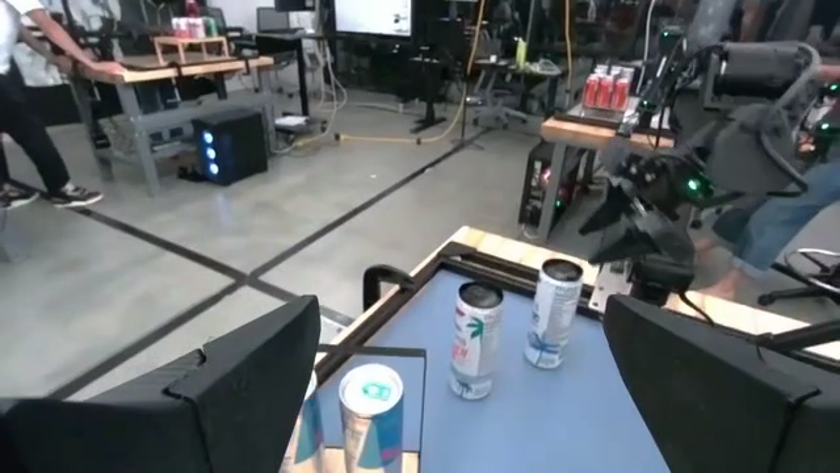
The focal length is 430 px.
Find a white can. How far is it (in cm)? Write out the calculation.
Position in the image: (479, 296)
Edges: (454, 339), (497, 342)
Span in the image = √((497 − 454)² + (342 − 339)²) = 43 px
True span ≈ 5.2 cm
Depth = focal length × true span / span in the image = 430 × 5.2 / 43 = 52.0 cm
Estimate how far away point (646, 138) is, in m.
1.75
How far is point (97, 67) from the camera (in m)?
2.33
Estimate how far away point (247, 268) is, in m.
2.10
